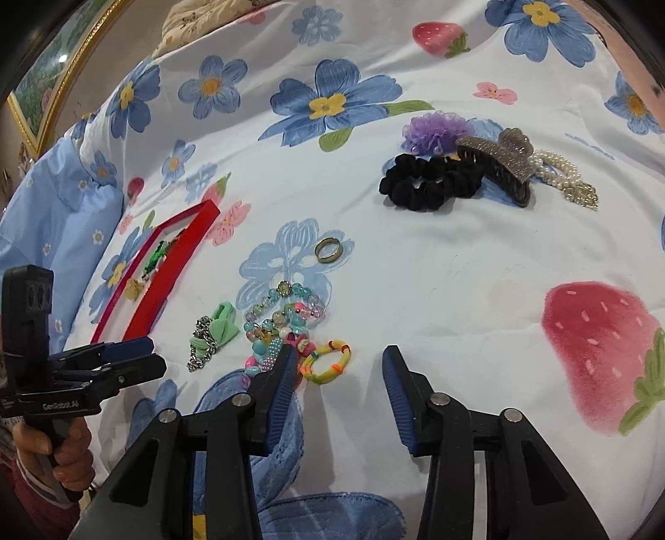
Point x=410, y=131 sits 24.6 cm from the camera.
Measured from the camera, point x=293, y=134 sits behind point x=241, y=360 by 21.3 cm.
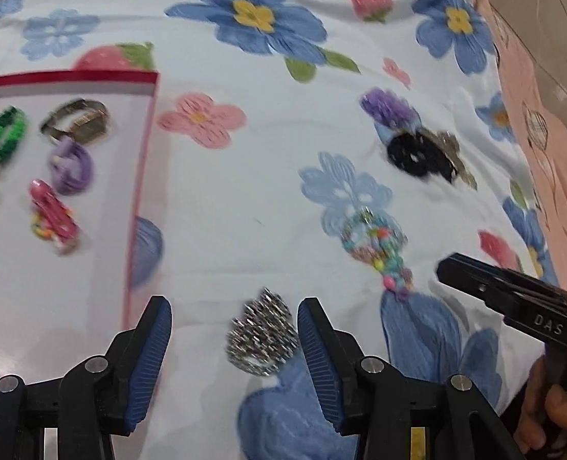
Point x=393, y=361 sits 19.8 cm from the camera.
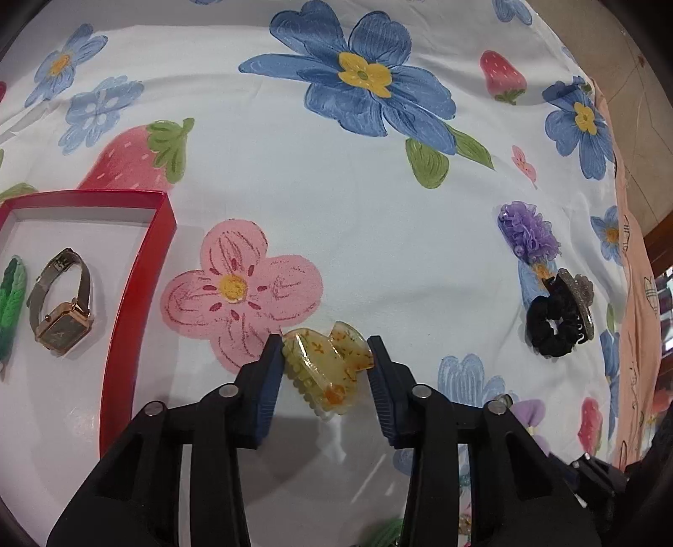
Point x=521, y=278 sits 18.5 cm from the camera.
